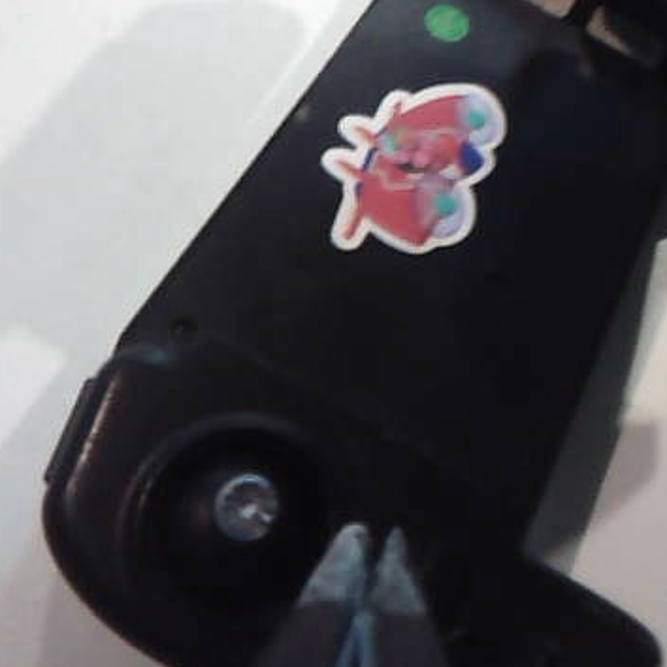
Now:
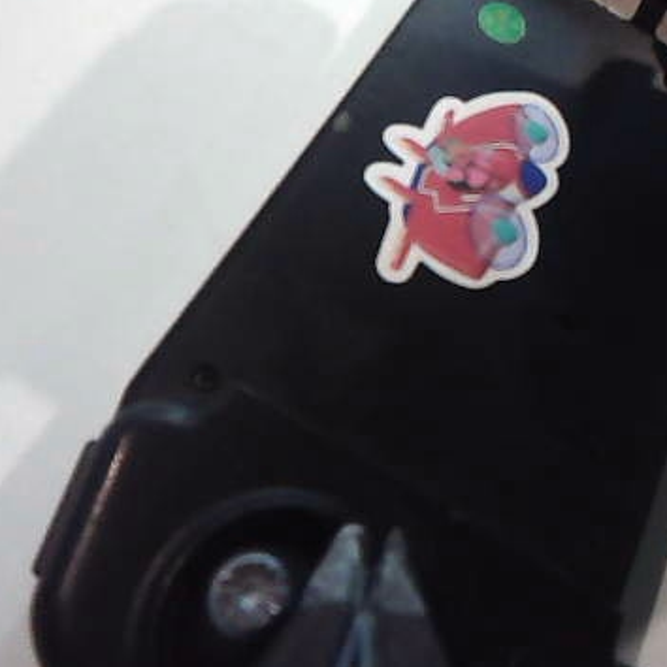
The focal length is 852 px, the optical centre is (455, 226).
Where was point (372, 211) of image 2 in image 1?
[327, 190]
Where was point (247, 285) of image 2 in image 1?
[218, 248]
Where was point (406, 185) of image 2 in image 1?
[358, 167]
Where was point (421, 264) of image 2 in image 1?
[369, 234]
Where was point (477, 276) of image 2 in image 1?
[419, 243]
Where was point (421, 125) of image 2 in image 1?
[372, 115]
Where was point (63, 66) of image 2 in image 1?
[66, 65]
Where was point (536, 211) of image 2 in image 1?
[473, 187]
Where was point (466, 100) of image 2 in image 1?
[413, 93]
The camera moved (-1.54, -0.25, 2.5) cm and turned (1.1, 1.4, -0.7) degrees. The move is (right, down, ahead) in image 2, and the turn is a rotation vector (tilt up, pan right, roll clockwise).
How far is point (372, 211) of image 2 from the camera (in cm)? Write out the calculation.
Match in image 1: (327, 190)
Lens distortion: small
Without the rotation = (327, 190) rotated by (-1.1, -1.4, 0.7) degrees = (306, 205)
Parallax in x = 306 - 372 = -66 px
Pixels from centre = 306 - 455 = -149 px
Depth = (focal length × move right - pixels from centre × move ahead) / parallax = (852 × (-1.54) - (-149) × 2.5) / (-66) = (-1312.08 - (-372.5)) / (-66) = -939.58 / (-66) = 14.2 cm
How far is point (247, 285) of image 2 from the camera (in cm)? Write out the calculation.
Match in image 1: (218, 248)
Lens distortion: small
Without the rotation = (218, 248) rotated by (-1.1, -1.4, 0.7) degrees = (195, 262)
Parallax in x = 195 - 247 = -52 px
Pixels from centre = 195 - 455 = -260 px
Depth = (focal length × move right - pixels from centre × move ahead) / parallax = (852 × (-1.54) - (-260) × 2.5) / (-52) = (-1312.08 - (-650)) / (-52) = -662.08 / (-52) = 12.7 cm
